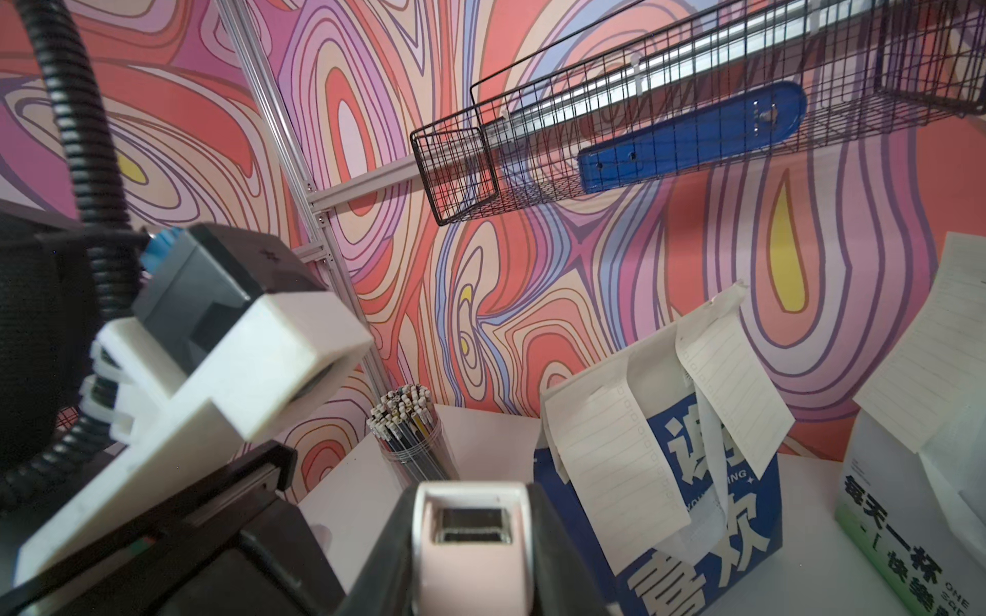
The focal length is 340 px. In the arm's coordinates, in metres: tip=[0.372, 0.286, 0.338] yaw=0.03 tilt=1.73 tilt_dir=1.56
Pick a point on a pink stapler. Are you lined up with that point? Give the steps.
Pink stapler: at (472, 565)
Going straight down, the gripper lands at: (479, 504)
Offset right in the picture ≈ -0.001 m
Offset up in the picture ≈ -0.015 m
Picture right, in the arm's axes = (cos(yaw), sin(yaw)) = (cos(0.03), sin(0.03)) = (1.000, 0.030)
Picture up, in the arm's axes = (-sin(yaw), cos(yaw)) = (-0.030, 1.000)
Move = offset right × picture right + offset up × picture up = -0.001 × (1.000, 0.030) + (-0.015) × (-0.030, 1.000) = (-0.001, -0.015) m
Goal = tip + move = (0.372, 0.286) + (-0.001, -0.015) = (0.371, 0.271) m
Distance to move = √((-0.001)² + (-0.015)²) = 0.015 m
Lined up (within 0.02 m)? 0.015 < 0.02, so yes
